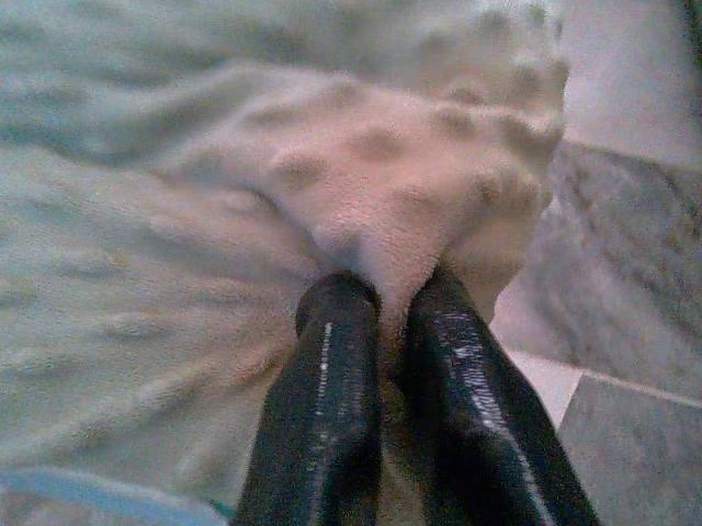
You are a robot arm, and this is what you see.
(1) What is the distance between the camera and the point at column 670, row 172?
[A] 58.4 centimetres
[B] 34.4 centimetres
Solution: [A] 58.4 centimetres
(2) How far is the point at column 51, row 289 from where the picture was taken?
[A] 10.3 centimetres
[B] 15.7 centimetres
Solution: [A] 10.3 centimetres
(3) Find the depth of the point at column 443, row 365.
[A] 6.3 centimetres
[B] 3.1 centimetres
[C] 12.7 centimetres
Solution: [A] 6.3 centimetres
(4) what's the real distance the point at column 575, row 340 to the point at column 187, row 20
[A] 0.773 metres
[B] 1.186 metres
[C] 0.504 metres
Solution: [C] 0.504 metres
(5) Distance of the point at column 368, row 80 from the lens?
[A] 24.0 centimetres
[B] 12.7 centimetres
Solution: [B] 12.7 centimetres
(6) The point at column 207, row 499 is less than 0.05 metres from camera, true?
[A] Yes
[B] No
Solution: [B] No
